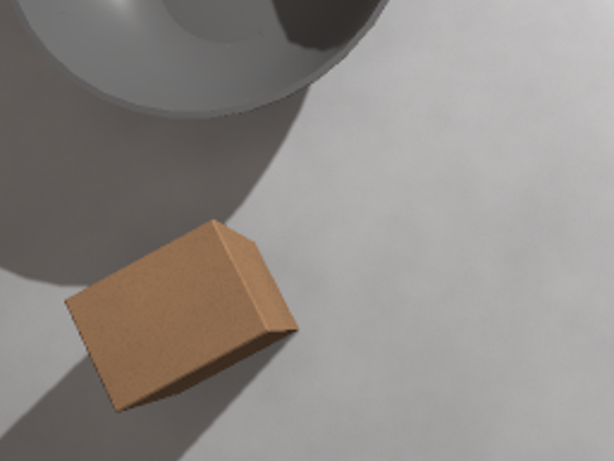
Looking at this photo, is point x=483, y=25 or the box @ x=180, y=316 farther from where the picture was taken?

point x=483, y=25

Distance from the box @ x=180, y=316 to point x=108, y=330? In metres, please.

0.027 m

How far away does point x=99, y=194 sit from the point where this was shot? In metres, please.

0.374 m

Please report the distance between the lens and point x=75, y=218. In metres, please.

0.374 m

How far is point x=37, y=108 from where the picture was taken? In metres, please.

0.383 m

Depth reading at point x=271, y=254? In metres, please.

0.360 m

